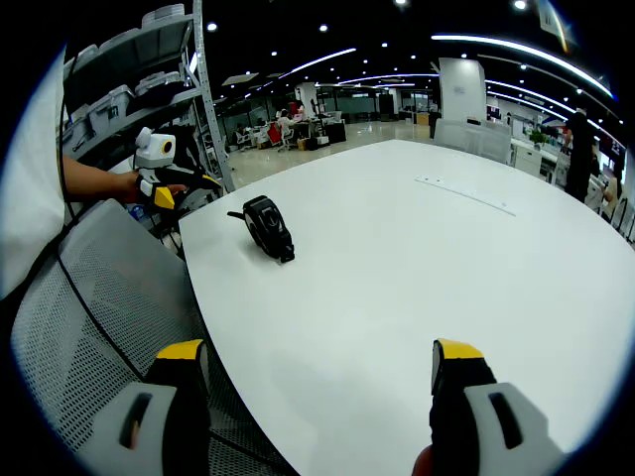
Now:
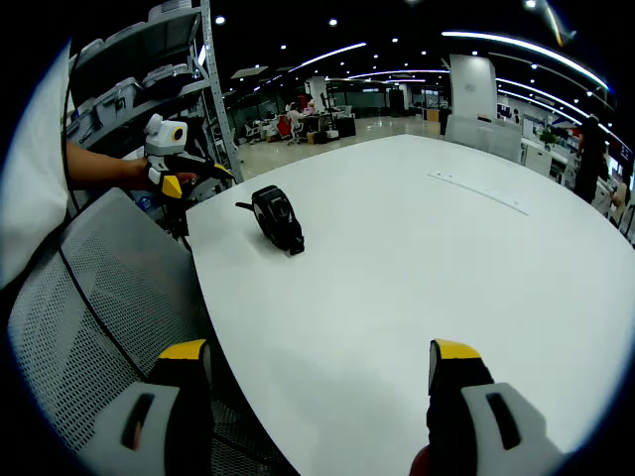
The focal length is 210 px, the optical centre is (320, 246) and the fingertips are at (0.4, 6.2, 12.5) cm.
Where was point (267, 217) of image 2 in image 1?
[258, 227]
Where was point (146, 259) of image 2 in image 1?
[141, 268]
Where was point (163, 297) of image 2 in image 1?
[159, 305]
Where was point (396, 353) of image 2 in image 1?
[390, 355]
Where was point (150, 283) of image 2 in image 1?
[146, 292]
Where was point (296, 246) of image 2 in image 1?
[287, 254]
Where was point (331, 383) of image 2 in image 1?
[326, 384]
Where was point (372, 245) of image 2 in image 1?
[361, 251]
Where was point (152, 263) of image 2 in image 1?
[147, 272]
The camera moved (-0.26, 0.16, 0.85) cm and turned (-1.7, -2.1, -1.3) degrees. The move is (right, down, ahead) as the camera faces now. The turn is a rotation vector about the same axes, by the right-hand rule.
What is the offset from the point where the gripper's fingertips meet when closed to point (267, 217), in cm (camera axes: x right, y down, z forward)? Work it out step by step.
Match in image 1: (258, 227)
Lens distortion: small
With the camera's turn undone = (258, 227) rotated by (1.7, 2.1, 1.3) degrees = (267, 220)
Shift in y = 220 - 217 = 3 px, too small to triangulate
Depth by eye: about 29.4 cm
Right of the camera: about -7.7 cm
Down from the camera: about -4.1 cm
From the fingertips = (right, down, depth) - fingertips = (-7.7, -4.1, 29.4) - (0.4, 6.2, 12.5) = (-8.1, -10.3, 16.9) cm
Is that point where the fingertips would close? no
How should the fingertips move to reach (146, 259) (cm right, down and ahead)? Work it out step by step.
Match in image 1: (141, 268)
Lens distortion: too large to triangulate
Depth by eye: about 21.1 cm
Right of the camera: about -23.6 cm
Down from the camera: about 1.8 cm
From the fingertips = (right, down, depth) - fingertips = (-23.6, 1.8, 21.1) - (0.4, 6.2, 12.5) = (-24.0, -4.4, 8.6) cm
Is that point where the fingertips would close? no
